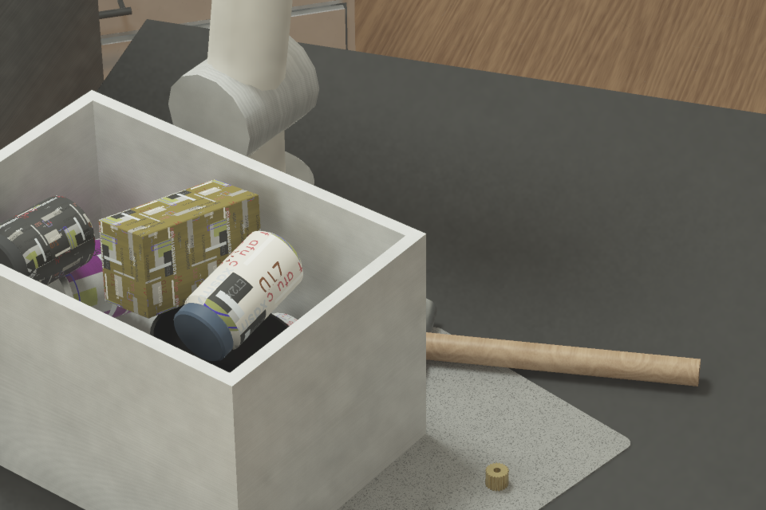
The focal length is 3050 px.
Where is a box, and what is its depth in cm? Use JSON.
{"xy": [173, 245], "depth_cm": 259.2}
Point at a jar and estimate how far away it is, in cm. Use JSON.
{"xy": [238, 296], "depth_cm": 257.3}
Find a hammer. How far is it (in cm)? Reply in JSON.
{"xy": [558, 357], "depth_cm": 278.0}
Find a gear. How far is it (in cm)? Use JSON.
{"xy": [496, 476], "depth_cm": 265.4}
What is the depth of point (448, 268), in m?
2.93
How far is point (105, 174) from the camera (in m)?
2.81
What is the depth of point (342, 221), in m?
2.64
